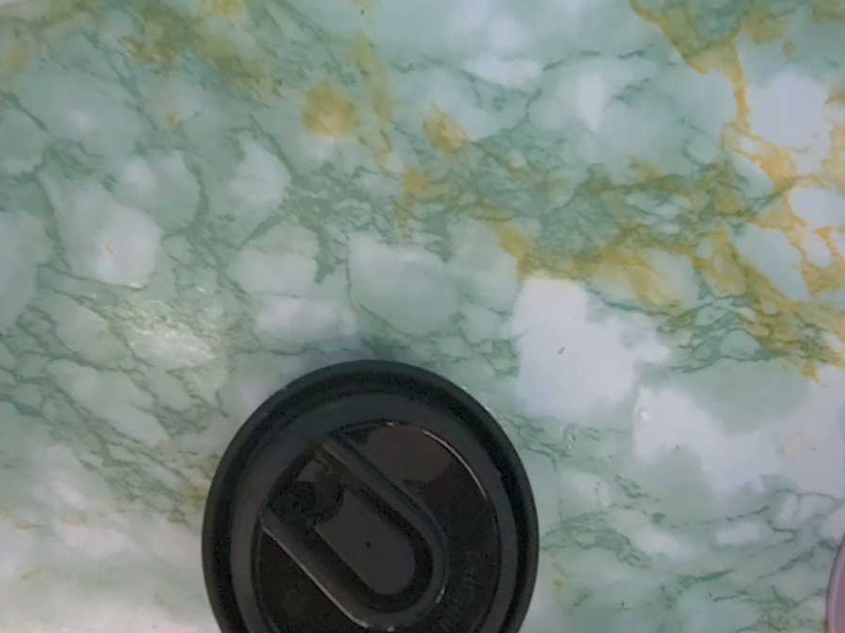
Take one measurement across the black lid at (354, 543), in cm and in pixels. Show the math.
True span ≈ 8.7 cm
Edges: (204, 543), (537, 543)
Span in the image = 537 - 204 = 333 px
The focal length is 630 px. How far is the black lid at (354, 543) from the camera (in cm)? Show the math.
Distance = focal length × true span / span in the image = 630 × 8.7 / 333 = 16.5 cm
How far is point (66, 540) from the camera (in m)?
0.190
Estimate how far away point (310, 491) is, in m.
0.155
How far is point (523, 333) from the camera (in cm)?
20.1
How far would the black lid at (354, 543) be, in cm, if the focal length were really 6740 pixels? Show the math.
Distance = focal length × true span / span in the image = 6740 × 8.7 / 333 = 176.1 cm
